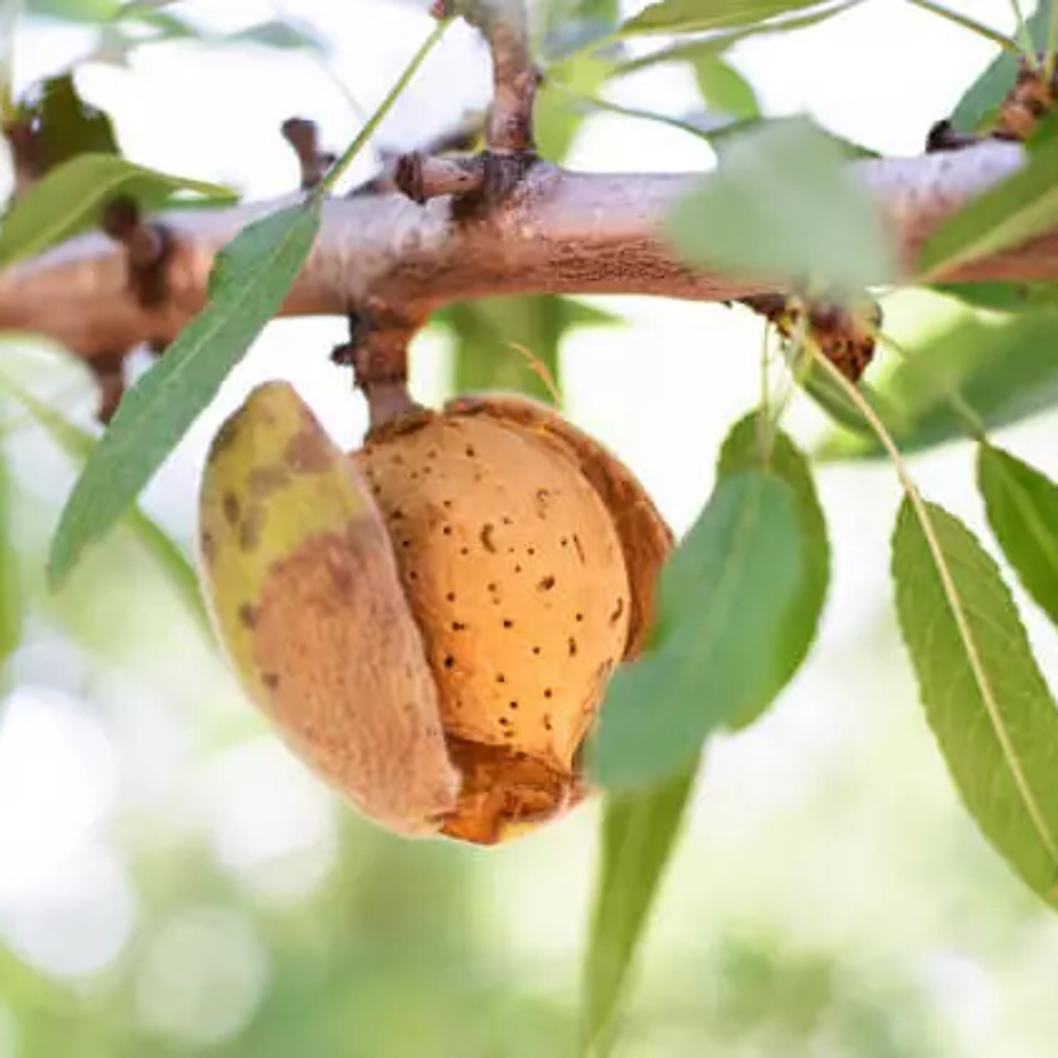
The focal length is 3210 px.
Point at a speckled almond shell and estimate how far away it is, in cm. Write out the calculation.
Location: (517, 592)
Endpoints: (497, 397), (537, 823)
Size in pixels = √((537 − 497)² + (823 − 397)²) = 428 px
True size ≈ 3.5 cm
Distance from the camera = focal length × true size / size in pixels = 3210 × 3.5 / 428 = 26.2 cm
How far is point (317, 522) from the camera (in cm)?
25.5
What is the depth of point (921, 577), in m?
0.270
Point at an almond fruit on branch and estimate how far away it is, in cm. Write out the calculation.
Location: (427, 602)
Endpoints: (216, 437), (587, 728)
Size in pixels = √((587 − 216)² + (728 − 437)²) = 472 px
True size ≈ 3.8 cm
Distance from the camera = focal length × true size / size in pixels = 3210 × 3.8 / 472 = 25.8 cm
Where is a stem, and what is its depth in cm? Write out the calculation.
Location: (384, 106)
Endpoints: (319, 194), (450, 16)
Size in pixels = √((450 − 319)² + (194 − 16)²) = 221 px
True size ≈ 1.8 cm
Distance from the camera = focal length × true size / size in pixels = 3210 × 1.8 / 221 = 26.1 cm
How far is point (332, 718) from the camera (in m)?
0.256
